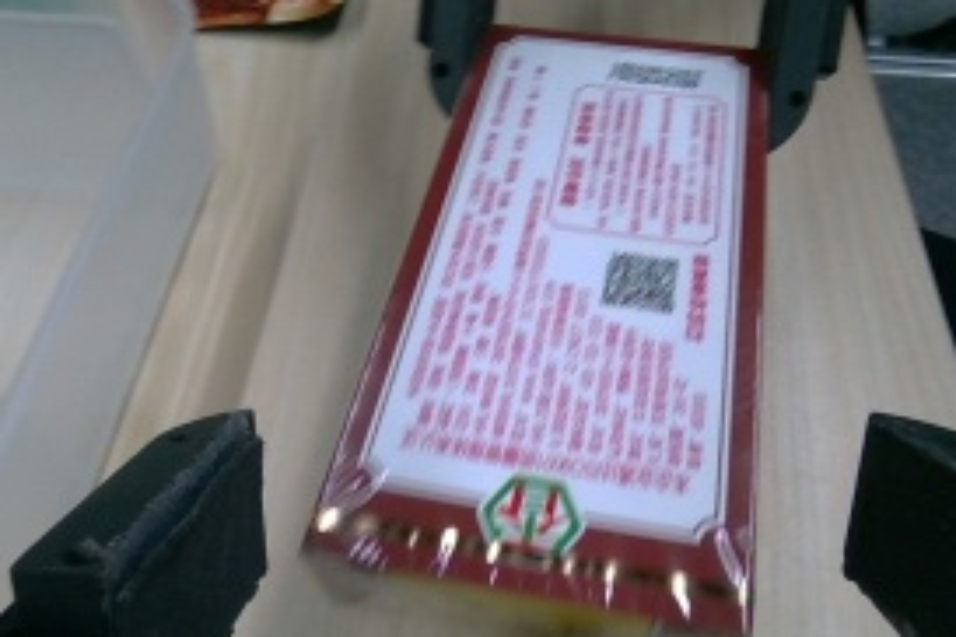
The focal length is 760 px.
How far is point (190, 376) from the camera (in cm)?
20.9
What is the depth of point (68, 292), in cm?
16.1
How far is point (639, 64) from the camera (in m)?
0.154
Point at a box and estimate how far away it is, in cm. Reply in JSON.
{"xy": [572, 320], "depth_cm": 12.5}
